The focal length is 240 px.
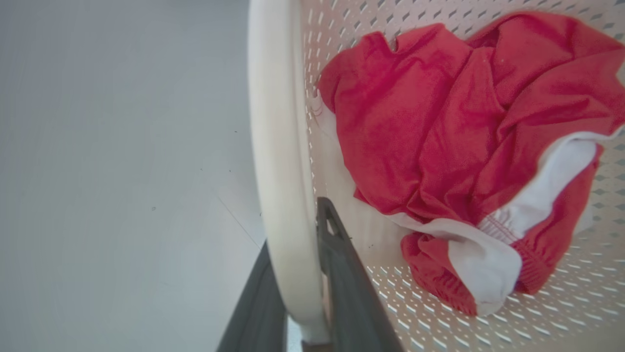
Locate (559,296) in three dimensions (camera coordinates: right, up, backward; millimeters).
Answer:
(167, -74, -148)

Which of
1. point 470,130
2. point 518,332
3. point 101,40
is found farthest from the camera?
point 101,40

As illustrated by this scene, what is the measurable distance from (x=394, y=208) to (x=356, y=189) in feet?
0.112

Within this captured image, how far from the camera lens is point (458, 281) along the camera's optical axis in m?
0.140

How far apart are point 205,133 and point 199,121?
1.3cm

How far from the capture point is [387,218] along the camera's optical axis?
19.6 cm

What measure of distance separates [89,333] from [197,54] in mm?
284

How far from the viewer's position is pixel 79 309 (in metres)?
0.217

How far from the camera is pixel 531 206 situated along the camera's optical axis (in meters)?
0.135

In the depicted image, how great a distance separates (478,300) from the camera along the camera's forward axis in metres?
0.127

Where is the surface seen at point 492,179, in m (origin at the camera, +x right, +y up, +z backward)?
(0.120, 0.004, -0.153)

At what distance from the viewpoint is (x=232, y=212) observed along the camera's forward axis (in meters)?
0.221

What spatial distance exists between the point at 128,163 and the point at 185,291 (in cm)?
13.0

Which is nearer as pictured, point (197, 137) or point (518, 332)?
point (518, 332)

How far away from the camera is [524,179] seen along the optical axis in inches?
5.46

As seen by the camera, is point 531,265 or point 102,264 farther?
point 102,264

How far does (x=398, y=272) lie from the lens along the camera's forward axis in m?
0.182

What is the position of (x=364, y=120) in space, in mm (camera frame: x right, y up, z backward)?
(45, 54, -197)

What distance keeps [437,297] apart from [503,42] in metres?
0.188

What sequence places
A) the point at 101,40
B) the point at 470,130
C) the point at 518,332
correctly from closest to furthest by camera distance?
the point at 518,332
the point at 470,130
the point at 101,40

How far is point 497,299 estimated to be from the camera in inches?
4.96

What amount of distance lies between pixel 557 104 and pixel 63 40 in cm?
40.1
